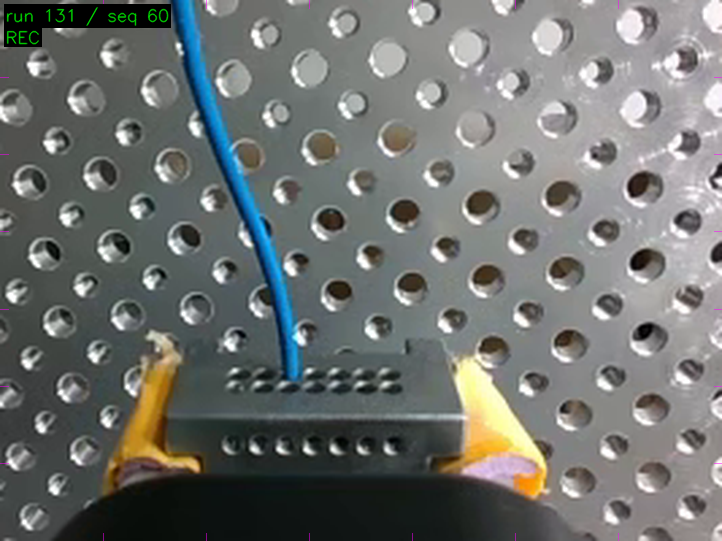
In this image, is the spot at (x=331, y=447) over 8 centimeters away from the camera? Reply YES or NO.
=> YES
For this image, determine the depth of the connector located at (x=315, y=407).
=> I'd say 11.0 centimeters.
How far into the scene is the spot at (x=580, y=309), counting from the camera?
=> Roughly 22.2 centimeters from the viewpoint.
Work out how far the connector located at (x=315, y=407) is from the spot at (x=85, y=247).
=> It's about 13.3 centimeters.
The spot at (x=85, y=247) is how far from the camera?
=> Maybe 22.1 centimeters.
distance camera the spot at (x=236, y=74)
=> 21.2 centimeters from the camera.
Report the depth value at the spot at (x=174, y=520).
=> It's 7.8 centimeters away.
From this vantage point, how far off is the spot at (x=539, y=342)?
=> Depth: 22.4 centimeters.
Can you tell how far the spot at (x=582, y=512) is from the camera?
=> Estimated at 23.6 centimeters.
